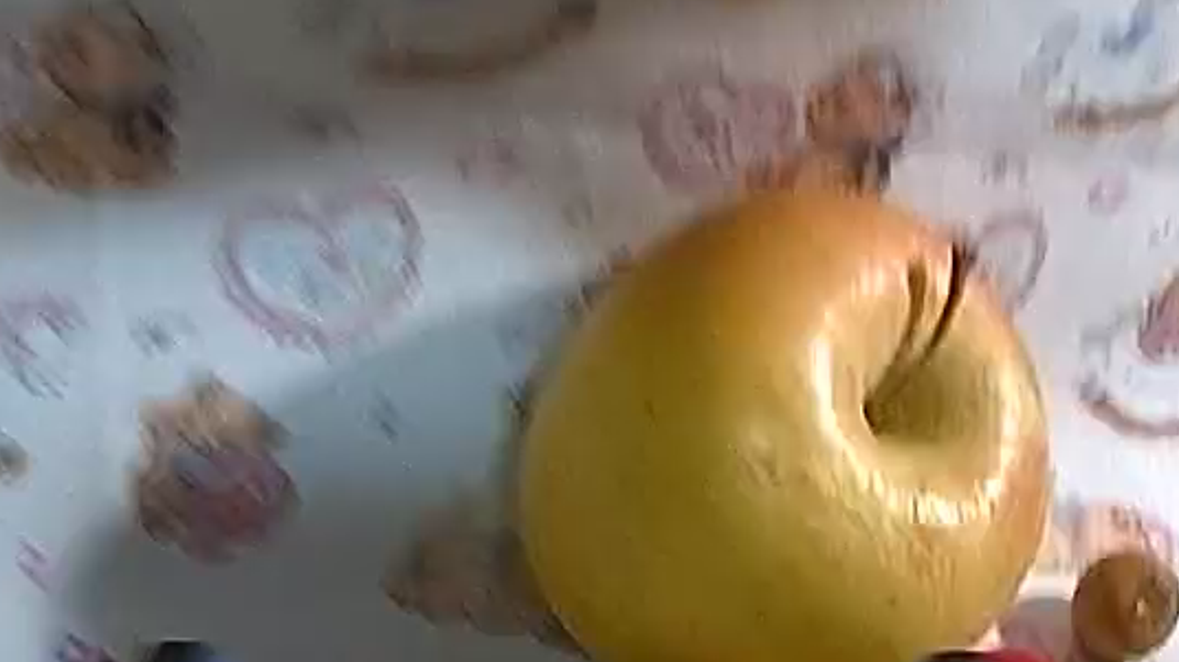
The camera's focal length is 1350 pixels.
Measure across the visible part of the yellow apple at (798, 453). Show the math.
Real size ≈ 8.9 cm
Edge pixels: (557, 612), (1009, 315)
Size in pixels = √((1009 - 557)² + (612 - 315)²) = 541 px
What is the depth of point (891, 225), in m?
0.215
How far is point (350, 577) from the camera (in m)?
0.246
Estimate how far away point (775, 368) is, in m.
0.196
